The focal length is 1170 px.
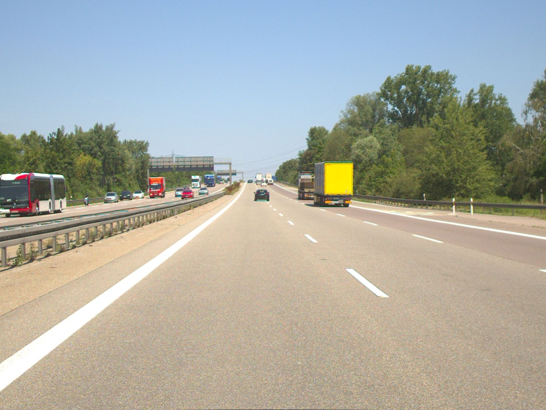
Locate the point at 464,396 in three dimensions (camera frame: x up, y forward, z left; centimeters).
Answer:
(-143, 878, -144)

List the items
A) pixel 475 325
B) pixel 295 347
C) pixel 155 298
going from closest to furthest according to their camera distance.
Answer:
pixel 295 347, pixel 475 325, pixel 155 298

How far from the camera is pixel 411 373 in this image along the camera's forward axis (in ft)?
32.4

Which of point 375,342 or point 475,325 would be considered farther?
point 475,325

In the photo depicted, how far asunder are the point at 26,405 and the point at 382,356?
374cm

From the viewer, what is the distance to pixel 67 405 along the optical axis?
8331 millimetres

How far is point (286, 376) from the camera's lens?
974 cm

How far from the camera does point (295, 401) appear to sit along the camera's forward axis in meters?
8.46

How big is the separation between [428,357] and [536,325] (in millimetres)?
3252

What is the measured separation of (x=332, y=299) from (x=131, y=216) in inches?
977

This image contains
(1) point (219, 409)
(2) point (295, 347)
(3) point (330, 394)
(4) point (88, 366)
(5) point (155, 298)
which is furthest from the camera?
(5) point (155, 298)

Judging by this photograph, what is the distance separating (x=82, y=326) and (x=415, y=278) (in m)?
8.39

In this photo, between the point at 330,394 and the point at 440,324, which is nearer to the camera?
the point at 330,394

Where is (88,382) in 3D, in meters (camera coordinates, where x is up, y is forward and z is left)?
(-1.41, 9.36, 1.48)

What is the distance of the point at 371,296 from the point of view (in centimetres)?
1698

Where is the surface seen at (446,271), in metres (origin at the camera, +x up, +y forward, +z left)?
(-1.26, 22.42, -3.32)

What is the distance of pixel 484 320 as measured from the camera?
14.1 meters

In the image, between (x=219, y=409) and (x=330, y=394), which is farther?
(x=330, y=394)

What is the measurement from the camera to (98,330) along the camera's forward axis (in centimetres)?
1271

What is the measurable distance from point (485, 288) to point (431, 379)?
9.17m

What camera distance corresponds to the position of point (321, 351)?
11.2 metres

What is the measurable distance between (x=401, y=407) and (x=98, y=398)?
2.21 metres

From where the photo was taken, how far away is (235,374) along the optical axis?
32.1 feet
